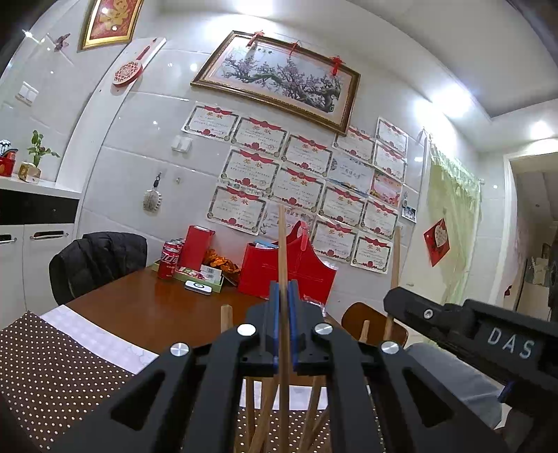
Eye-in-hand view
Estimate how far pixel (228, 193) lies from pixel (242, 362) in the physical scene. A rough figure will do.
approx 1.05 m
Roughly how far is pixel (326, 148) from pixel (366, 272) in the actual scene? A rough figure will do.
They're about 0.77 m apart.
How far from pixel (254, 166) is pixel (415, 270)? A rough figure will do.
Roughly 1.38 m.
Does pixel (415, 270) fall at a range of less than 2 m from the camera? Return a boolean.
true
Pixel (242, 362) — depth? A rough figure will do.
0.06 m.
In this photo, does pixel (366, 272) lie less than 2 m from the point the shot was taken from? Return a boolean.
true
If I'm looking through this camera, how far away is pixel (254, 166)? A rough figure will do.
Its depth is about 1.08 m.
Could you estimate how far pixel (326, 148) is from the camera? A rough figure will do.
Maybe 1.15 m.
